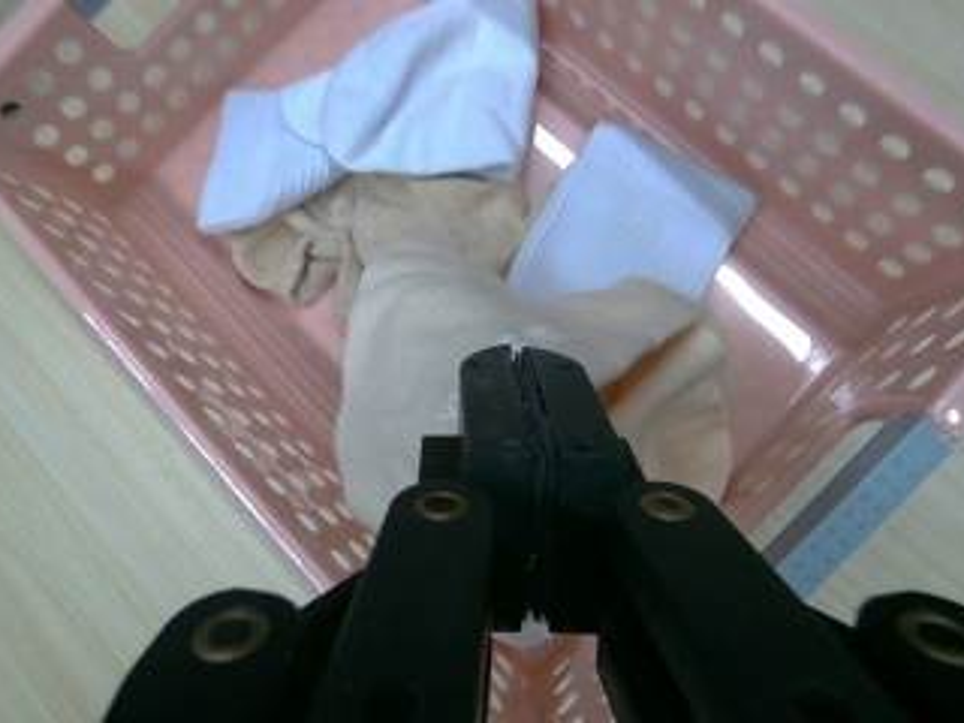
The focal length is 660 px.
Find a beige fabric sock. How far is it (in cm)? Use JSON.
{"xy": [308, 248], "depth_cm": 26.4}
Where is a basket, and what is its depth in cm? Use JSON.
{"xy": [905, 278], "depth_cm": 22.4}
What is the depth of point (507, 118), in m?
0.255
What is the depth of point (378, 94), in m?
0.257
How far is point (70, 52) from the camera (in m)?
0.233
